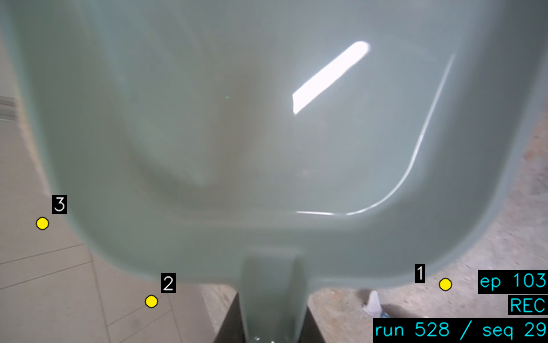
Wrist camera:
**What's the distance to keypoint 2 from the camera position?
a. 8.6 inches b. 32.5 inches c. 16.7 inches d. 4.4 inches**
c.

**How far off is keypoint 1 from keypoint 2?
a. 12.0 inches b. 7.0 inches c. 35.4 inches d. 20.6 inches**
d.

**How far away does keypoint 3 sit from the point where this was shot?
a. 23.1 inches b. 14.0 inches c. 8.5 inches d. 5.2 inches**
b.

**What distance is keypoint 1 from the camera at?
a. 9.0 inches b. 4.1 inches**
a.

